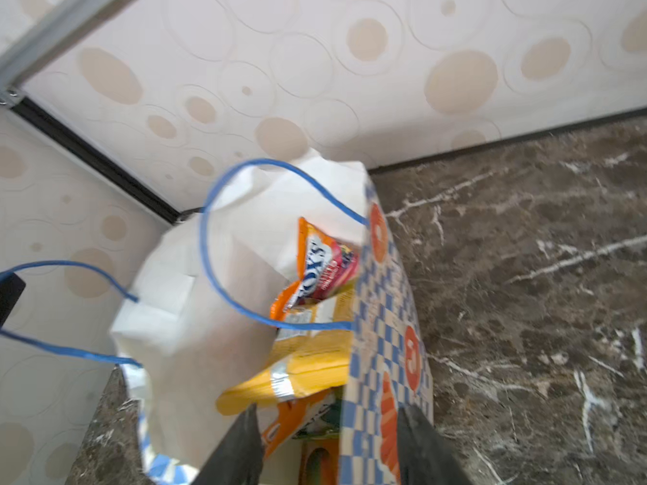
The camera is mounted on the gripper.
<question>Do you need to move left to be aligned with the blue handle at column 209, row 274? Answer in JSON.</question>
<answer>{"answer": true}</answer>
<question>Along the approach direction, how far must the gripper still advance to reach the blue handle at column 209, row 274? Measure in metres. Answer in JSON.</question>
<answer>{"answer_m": 0.243}</answer>
